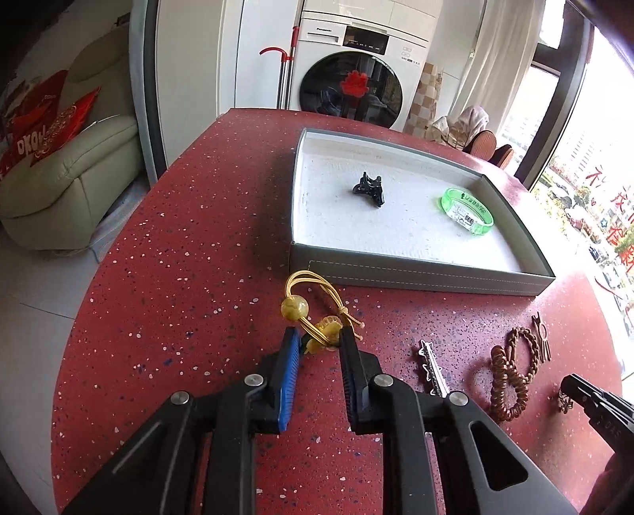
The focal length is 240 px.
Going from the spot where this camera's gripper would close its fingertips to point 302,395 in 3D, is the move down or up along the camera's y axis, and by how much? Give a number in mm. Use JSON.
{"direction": "down", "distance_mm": 35}

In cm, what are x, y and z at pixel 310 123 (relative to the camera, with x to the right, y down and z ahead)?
(-1.8, -26.6, 38.4)

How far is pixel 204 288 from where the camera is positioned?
0.517ft

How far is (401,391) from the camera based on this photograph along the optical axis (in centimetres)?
6.8

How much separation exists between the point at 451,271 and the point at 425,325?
0.044 metres

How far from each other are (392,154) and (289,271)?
9.34 inches

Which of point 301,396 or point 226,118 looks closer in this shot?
point 301,396

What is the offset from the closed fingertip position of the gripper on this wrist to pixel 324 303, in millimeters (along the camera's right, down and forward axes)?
(3, -13, 34)

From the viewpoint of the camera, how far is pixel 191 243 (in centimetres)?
18.0

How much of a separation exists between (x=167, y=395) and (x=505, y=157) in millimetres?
1175

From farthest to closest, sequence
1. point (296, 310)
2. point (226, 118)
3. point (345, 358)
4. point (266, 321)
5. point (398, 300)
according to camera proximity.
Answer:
point (226, 118) → point (398, 300) → point (266, 321) → point (296, 310) → point (345, 358)

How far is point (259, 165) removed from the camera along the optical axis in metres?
0.265

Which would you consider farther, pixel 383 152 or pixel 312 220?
pixel 383 152

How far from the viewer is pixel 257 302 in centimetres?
15.7

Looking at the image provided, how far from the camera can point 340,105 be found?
0.972m

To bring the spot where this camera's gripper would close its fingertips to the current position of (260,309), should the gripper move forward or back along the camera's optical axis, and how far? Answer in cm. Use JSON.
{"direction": "forward", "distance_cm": 2.4}

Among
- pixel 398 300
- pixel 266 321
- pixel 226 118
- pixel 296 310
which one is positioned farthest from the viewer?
pixel 226 118

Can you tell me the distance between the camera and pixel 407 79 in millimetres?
853

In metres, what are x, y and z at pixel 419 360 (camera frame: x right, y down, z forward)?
(0.067, 0.060, 0.147)

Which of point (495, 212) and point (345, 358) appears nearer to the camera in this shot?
point (345, 358)

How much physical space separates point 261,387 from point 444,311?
0.514 ft

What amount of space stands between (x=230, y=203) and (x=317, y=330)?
6.18 inches

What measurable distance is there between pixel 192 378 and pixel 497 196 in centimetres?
41.3

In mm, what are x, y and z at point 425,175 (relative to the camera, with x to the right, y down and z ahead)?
(153, -137, 310)

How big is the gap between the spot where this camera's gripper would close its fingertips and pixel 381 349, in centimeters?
4.6

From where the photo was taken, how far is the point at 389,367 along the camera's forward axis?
0.141 metres

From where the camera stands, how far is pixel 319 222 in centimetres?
21.0
